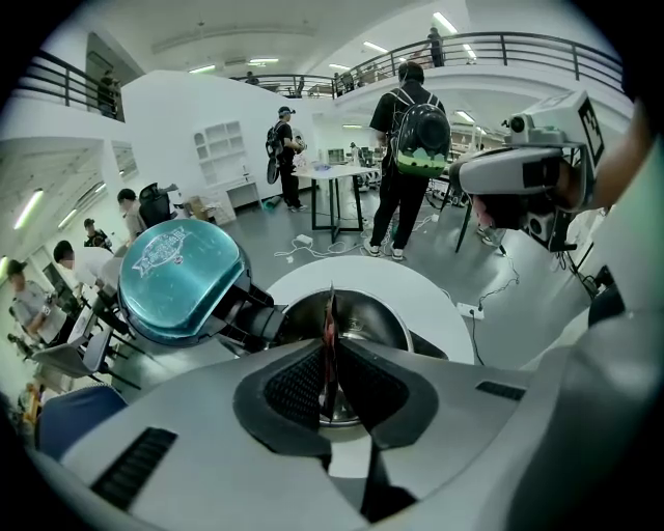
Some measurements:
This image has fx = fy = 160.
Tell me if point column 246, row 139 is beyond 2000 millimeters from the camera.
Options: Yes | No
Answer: Yes
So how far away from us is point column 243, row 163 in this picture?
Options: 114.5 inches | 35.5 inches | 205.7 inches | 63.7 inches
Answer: 114.5 inches
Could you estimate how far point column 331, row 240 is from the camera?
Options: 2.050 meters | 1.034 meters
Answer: 2.050 meters
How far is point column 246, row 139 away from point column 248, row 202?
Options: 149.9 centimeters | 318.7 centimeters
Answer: 149.9 centimeters
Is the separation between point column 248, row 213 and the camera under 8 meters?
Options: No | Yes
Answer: Yes
